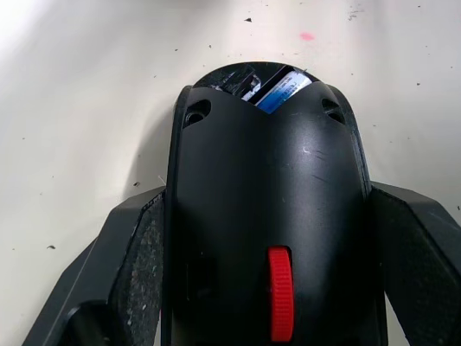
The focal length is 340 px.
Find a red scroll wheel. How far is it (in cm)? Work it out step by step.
Location: (278, 253)
Edge pixels: (280, 246), (283, 341)
Size in pixels = √((283 − 280)² + (341 − 246)²) = 95 px
Real size ≈ 2.0 cm
Depth = focal length × real size ÷ size in pixels = 340 × 2.0 ÷ 95 = 7.2 cm
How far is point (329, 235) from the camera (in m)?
0.084
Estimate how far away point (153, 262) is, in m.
0.077
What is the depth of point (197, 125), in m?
0.106
